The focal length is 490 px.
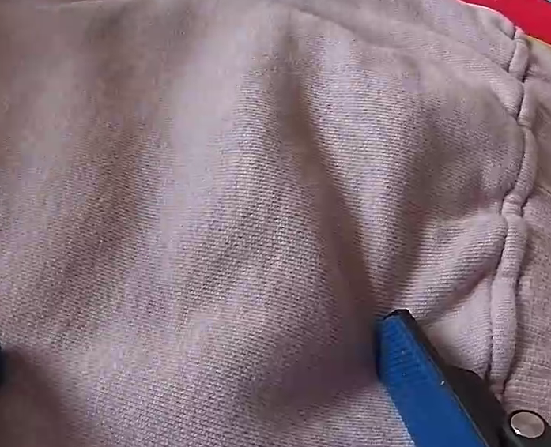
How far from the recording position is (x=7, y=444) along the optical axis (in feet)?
0.304

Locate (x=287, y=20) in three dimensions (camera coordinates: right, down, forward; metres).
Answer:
(0.006, -0.073, 0.166)

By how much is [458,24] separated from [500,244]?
0.109 m

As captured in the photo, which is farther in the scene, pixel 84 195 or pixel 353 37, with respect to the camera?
pixel 353 37

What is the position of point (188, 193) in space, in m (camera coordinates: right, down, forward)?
(-0.023, -0.008, 0.130)

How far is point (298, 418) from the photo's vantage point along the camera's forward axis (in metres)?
0.104

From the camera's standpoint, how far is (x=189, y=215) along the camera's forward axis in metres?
0.126

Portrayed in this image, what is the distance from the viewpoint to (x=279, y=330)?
0.109m

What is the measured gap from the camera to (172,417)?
0.327 ft

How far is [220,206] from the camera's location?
12.6 centimetres

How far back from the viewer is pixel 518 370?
0.364 feet

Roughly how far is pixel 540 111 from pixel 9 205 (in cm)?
18.7

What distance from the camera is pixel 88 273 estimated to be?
0.388ft

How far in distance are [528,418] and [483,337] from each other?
3.9 cm

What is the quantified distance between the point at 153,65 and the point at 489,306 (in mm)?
130

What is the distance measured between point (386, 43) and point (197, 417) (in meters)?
0.149

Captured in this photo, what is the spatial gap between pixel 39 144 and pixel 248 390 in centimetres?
9.7

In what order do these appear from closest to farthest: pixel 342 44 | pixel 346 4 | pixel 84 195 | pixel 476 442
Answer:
pixel 476 442, pixel 84 195, pixel 342 44, pixel 346 4

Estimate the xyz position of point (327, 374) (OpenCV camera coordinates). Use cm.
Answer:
(1.3, 3.5, 11.0)

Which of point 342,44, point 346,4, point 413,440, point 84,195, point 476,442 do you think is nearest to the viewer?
point 476,442

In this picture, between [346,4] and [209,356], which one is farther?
[346,4]

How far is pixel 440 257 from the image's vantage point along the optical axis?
0.129 m

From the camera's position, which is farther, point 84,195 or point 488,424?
point 84,195
